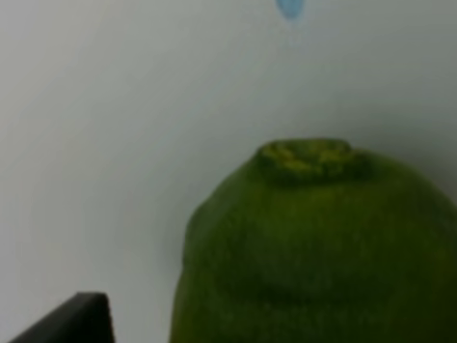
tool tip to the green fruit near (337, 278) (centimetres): 2.6
